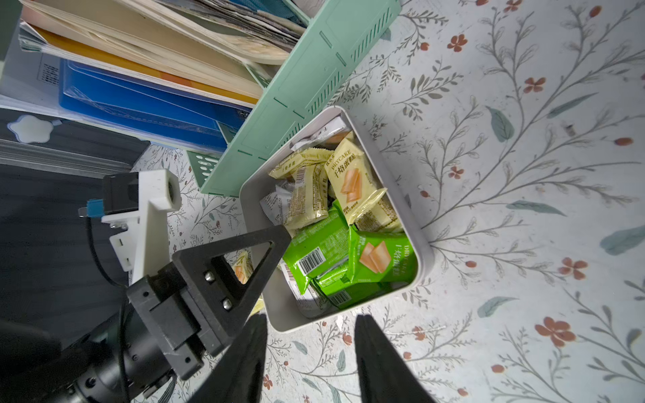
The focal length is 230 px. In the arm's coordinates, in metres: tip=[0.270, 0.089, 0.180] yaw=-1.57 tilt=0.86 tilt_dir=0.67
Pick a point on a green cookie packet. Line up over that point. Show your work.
Green cookie packet: pixel (381, 254)
Going straight down, the gripper lands at: (407, 277)
Gap right in the picture ≈ -0.016 m
Gap up in the picture ≈ 0.021 m
Picture right, in the arm's axes = (cos(yaw), sin(yaw)) = (cos(-1.57), sin(-1.57)) = (0.001, -1.000)
Picture up, in the arm's axes = (-sin(yaw), cos(yaw)) = (1.000, 0.001)
Move = gap right × picture right + gap up × picture up = -0.016 × (0.001, -1.000) + 0.021 × (1.000, 0.001) = (0.021, 0.016) m
Target = tip + move = (0.270, 0.089) + (0.021, 0.016) = (0.291, 0.105) m
Distance to move = √(0.021² + 0.016²) = 0.026 m
Lined up to begin with (within 0.02 m)? 0.026 ≥ 0.02, so no
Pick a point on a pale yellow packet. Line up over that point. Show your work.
Pale yellow packet: pixel (312, 155)
Going straight down, the gripper lands at: (407, 277)
Gap right in the picture ≈ -0.086 m
Gap up in the picture ≈ 0.121 m
Picture right, in the arm's axes = (cos(yaw), sin(yaw)) = (cos(-1.57), sin(-1.57)) = (0.001, -1.000)
Picture up, in the arm's axes = (-sin(yaw), cos(yaw)) = (1.000, 0.001)
Move = gap right × picture right + gap up × picture up = -0.086 × (0.001, -1.000) + 0.121 × (1.000, 0.001) = (0.121, 0.086) m
Target = tip + move = (0.270, 0.089) + (0.121, 0.086) = (0.391, 0.175) m
Distance to move = √(0.121² + 0.086²) = 0.148 m
Lined up to begin with (within 0.02 m)? 0.148 ≥ 0.02, so no
